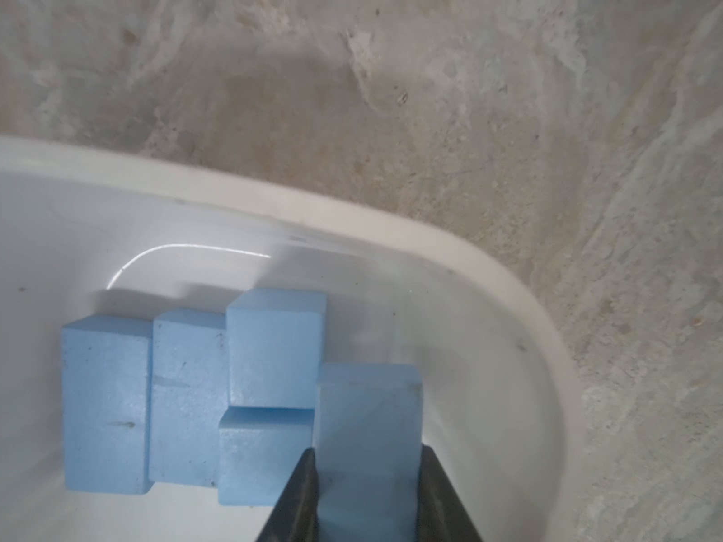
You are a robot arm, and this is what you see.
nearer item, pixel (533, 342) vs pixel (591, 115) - Pixel (533, 342)
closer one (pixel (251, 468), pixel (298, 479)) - Pixel (298, 479)
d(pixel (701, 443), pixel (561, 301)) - 104 millimeters
